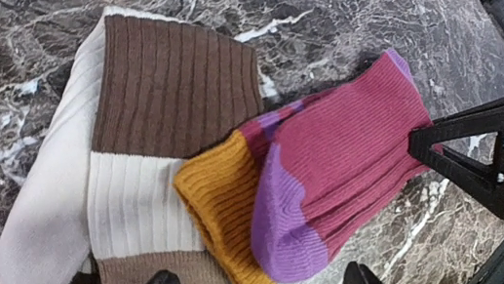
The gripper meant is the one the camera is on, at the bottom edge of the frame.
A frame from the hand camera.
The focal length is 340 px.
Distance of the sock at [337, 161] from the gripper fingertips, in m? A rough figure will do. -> 0.09
